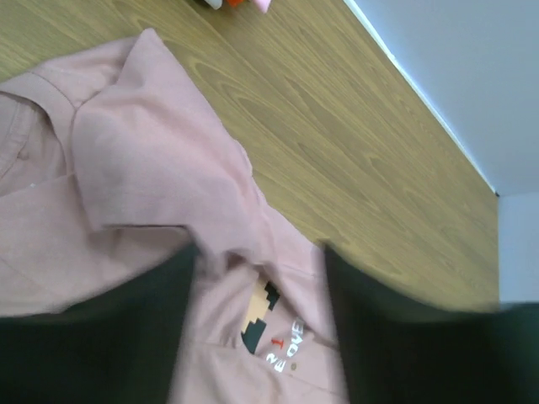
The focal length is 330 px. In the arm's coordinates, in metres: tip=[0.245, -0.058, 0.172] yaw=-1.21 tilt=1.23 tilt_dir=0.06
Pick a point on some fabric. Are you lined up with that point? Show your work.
Fabric: pixel (120, 160)
Going straight down, the gripper lands at: (140, 265)
Gap right in the image ≈ -0.028 m
Gap up in the image ≈ 0.080 m
Image right, in the arm's axes = (cos(yaw), sin(yaw)) = (cos(-1.21), sin(-1.21)) = (0.353, -0.936)
Image up, in the arm's axes = (-sin(yaw), cos(yaw)) = (0.936, 0.353)
Move = gap right · image right + gap up · image up = -0.028 · (0.353, -0.936) + 0.080 · (0.936, 0.353) = (0.065, 0.054) m
Target = tip + move = (0.245, -0.058) + (0.065, 0.054) = (0.310, -0.004) m
Length of the move = √(0.065² + 0.054²) = 0.085 m
Lined up (within 0.02 m)? 0.085 ≥ 0.02, so no
